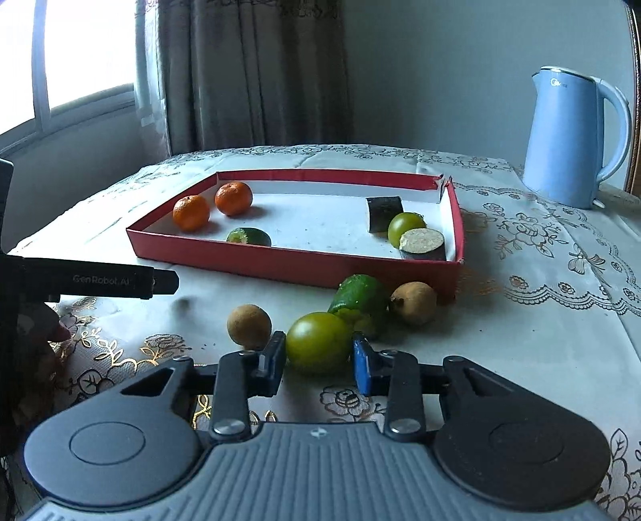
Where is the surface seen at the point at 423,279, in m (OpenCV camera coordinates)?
(0.069, 0.008, 0.189)

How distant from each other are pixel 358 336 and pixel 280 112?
1091mm

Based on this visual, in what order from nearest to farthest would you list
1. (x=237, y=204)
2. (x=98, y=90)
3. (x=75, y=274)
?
(x=75, y=274), (x=237, y=204), (x=98, y=90)

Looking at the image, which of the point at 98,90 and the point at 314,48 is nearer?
the point at 98,90

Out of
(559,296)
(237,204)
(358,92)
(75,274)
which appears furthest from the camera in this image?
(358,92)

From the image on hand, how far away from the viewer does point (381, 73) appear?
1080 mm

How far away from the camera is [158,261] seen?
0.889ft

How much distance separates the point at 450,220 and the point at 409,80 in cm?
107.5

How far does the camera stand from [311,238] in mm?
286

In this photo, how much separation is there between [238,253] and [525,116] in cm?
112.3

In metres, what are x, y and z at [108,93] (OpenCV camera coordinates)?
(-0.701, -0.580, 0.694)

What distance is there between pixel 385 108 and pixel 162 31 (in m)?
0.943

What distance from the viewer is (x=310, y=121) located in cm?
121.5

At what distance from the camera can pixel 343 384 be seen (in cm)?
14.0

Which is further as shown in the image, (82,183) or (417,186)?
(82,183)

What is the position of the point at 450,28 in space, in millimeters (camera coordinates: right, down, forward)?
(507, -915, 792)

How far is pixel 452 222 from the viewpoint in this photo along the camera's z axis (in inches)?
10.14

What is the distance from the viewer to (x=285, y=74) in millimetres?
970

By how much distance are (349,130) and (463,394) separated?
1.431 metres

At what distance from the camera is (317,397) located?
5.49 inches

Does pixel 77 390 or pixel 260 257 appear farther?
pixel 260 257

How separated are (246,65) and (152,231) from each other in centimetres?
85.6

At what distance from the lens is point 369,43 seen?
103.2 centimetres
